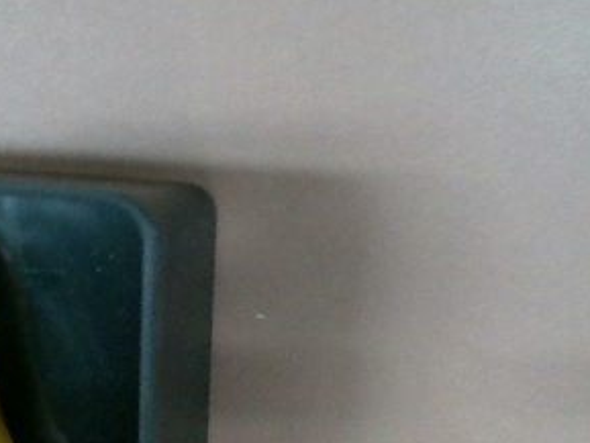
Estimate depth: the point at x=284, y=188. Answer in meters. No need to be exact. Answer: 0.31 m
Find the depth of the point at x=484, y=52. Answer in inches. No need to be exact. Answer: 12 in
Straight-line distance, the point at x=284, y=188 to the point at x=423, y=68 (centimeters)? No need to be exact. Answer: 7 cm
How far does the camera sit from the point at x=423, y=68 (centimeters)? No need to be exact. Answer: 30 cm
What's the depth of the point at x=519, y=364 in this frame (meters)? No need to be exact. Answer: 0.31 m
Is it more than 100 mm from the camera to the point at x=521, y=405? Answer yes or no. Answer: yes
